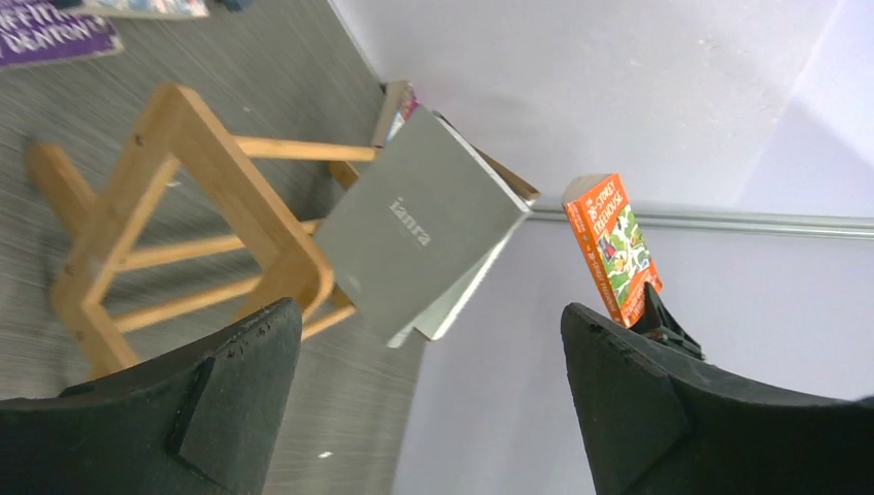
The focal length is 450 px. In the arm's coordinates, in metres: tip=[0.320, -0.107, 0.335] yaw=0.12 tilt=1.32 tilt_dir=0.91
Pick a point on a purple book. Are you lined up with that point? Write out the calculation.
Purple book: pixel (46, 36)
Going straight down, the gripper lands: left of the picture
Error right in the picture ≈ 0.057 m
Error up in the picture ≈ 0.138 m
Picture right, in the arm's axes = (cos(yaw), sin(yaw)) = (cos(0.12), sin(0.12)) = (0.993, 0.120)
Picture up, in the arm's axes = (-sin(yaw), cos(yaw)) = (-0.120, 0.993)
Move = error right × picture right + error up × picture up = 0.057 × (0.993, 0.120) + 0.138 × (-0.120, 0.993) = (0.040, 0.144) m
Goal = tip + move = (0.320, -0.107) + (0.040, 0.144) = (0.360, 0.037) m
Length of the move = √(0.040² + 0.144²) = 0.149 m
Lined up (within 0.02 m)? 0.149 ≥ 0.02, so no
